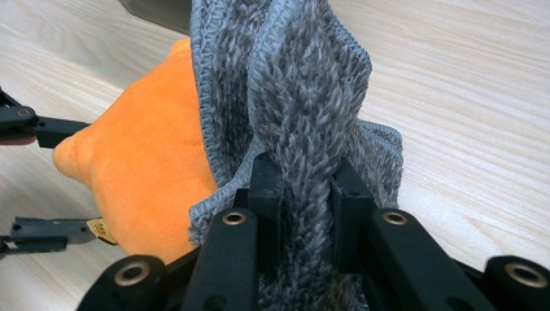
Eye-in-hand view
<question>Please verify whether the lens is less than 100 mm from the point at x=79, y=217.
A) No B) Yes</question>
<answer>A</answer>
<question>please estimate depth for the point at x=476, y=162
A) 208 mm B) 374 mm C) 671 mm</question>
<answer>A</answer>
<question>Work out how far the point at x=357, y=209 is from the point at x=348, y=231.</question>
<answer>7 mm</answer>
